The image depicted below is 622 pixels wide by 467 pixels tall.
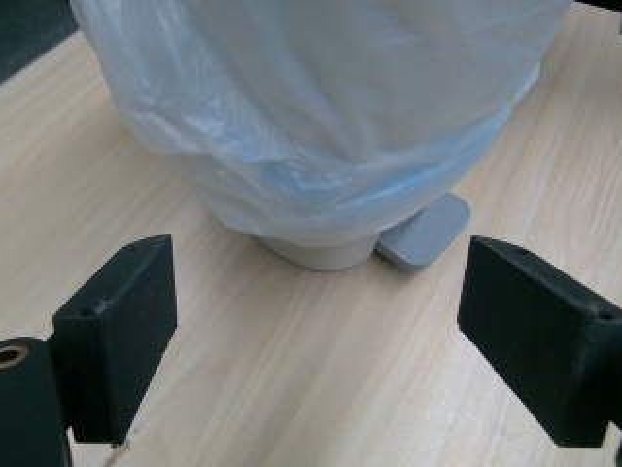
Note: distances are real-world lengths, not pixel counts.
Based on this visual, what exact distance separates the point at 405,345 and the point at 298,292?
0.08 meters

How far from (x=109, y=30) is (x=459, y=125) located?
0.513 ft

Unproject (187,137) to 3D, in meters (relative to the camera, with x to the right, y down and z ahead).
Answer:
(-0.054, -0.042, 0.179)

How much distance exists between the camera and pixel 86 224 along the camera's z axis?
1.042 feet

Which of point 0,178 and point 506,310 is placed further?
point 0,178

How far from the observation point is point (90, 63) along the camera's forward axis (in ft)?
1.40

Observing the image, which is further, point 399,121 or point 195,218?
point 195,218

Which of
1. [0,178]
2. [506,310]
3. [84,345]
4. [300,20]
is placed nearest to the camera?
[84,345]

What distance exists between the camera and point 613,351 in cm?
7.2

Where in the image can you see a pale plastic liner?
[327,107]

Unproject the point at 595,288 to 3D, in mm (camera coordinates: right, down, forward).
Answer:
(196, 38, 304)

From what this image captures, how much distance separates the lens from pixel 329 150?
18.1 centimetres

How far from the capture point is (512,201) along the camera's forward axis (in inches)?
13.51

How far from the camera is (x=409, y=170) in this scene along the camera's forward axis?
0.667 ft

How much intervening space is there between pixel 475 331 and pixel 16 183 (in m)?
0.38

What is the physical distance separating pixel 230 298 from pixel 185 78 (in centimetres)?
16.3

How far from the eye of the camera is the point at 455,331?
0.935ft

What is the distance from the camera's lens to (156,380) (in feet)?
0.85
